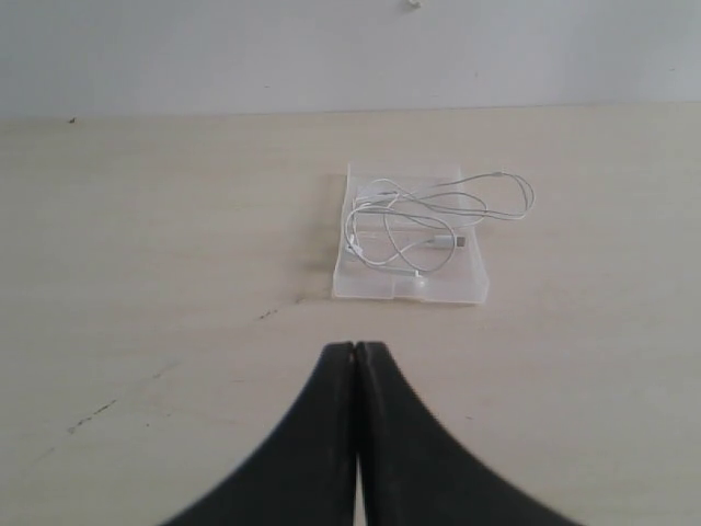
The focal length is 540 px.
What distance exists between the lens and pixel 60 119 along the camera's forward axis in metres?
0.637

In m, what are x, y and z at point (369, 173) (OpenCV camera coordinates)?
(0.021, -0.065, 0.539)

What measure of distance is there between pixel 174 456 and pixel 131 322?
11.3 centimetres

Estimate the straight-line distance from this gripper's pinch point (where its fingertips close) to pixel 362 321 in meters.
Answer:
0.251

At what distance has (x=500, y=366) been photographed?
0.340m

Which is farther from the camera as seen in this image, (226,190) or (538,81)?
(538,81)

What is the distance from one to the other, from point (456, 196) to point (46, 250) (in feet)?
1.151

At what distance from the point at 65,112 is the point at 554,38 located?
0.578m

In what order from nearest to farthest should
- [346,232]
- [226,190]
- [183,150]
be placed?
[346,232] → [226,190] → [183,150]

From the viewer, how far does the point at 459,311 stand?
378mm

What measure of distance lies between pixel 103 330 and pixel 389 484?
342mm

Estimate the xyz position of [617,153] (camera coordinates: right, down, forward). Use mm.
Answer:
(287, -90, 581)

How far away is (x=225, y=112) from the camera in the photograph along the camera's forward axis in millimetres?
652

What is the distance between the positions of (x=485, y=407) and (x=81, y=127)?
0.541 metres

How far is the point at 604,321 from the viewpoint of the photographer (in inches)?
14.69

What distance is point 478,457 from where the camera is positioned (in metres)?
0.289

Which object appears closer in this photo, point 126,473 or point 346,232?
point 126,473

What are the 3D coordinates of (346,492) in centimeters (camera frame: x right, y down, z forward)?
(0.0, 3.1, 6.7)

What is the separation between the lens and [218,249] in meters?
0.435

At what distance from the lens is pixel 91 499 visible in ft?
0.885

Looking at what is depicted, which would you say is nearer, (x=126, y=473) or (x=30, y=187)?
(x=126, y=473)

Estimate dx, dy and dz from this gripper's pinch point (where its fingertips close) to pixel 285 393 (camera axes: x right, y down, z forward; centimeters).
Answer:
(-3.9, 6.1, 20.1)

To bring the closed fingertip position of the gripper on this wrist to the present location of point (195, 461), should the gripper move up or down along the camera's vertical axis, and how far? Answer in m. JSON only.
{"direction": "down", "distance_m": 0.086}

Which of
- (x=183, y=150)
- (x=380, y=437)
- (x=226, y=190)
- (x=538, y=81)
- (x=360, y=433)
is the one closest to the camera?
(x=380, y=437)

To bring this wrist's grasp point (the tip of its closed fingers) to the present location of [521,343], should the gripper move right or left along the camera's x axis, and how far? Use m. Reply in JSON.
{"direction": "right", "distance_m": 0.112}

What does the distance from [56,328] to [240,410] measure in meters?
0.148

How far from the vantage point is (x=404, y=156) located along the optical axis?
57.2cm
